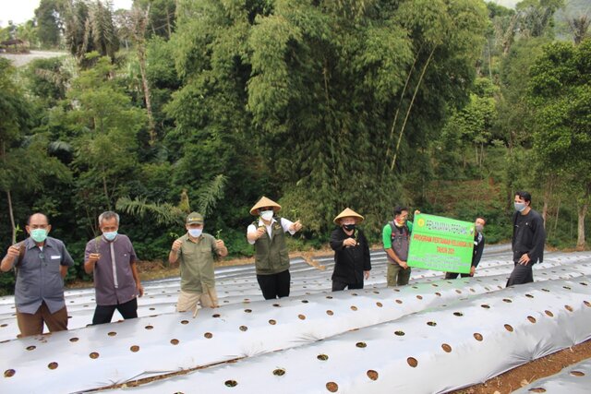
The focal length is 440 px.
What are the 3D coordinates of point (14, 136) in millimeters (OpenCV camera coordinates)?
(-6445, -1397, 10180)

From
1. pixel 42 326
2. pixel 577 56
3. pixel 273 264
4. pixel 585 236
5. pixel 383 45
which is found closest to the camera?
pixel 42 326

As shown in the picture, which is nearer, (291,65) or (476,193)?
(291,65)

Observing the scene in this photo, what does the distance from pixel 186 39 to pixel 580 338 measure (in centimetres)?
1037

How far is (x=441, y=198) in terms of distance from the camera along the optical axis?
64.9ft

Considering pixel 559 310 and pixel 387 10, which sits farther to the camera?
pixel 387 10

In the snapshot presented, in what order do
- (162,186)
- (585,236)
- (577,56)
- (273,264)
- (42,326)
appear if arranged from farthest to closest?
1. (585,236)
2. (162,186)
3. (577,56)
4. (273,264)
5. (42,326)

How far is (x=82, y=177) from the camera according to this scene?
12.8 meters

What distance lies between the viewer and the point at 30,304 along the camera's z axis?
10.8ft

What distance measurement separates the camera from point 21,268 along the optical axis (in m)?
3.28

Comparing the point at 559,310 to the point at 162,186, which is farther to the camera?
the point at 162,186

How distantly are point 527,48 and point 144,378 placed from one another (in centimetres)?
1888

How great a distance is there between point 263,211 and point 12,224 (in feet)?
33.9

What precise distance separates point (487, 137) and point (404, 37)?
48.5 ft

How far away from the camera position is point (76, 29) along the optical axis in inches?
658

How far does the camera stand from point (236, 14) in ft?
35.1

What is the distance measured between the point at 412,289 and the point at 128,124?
1014cm

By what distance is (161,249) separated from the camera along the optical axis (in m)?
13.2

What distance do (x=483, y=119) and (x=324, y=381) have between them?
2135 centimetres

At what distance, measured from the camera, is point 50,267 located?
11.0 ft

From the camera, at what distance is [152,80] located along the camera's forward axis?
1867cm

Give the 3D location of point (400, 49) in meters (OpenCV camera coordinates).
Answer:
(2.33, -3.29, 9.88)

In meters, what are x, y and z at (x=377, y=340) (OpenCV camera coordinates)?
(0.57, 1.00, 3.10)
